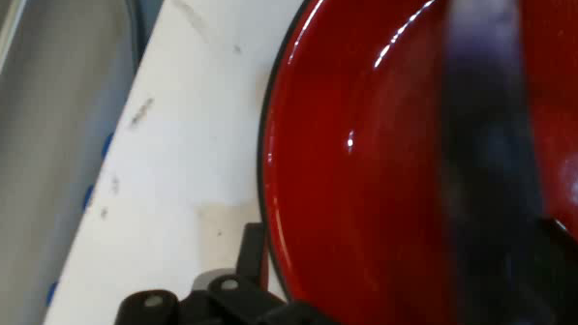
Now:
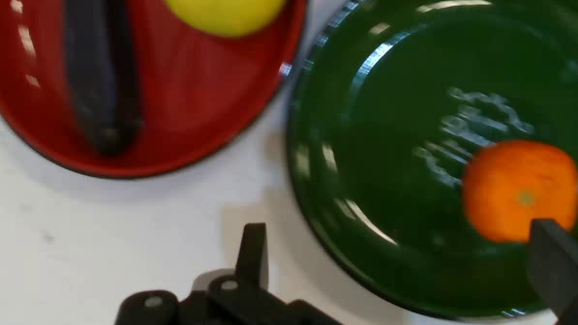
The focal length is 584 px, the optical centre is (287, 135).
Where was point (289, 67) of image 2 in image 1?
out of view
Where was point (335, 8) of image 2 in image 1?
out of view
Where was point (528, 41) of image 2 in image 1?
out of view
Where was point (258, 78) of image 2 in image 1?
out of view
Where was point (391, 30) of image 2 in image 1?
out of view
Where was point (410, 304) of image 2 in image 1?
out of view
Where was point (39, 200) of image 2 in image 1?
out of view
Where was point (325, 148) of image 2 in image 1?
out of view
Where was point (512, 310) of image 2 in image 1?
out of view
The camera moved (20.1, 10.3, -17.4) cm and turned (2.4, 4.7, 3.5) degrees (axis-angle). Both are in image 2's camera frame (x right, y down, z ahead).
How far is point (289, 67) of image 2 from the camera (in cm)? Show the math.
In image 1: out of view, so can't triangulate
Depth ≈ 37.7 cm
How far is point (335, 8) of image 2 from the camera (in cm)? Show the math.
In image 1: out of view, so can't triangulate
Depth ≈ 40.2 cm
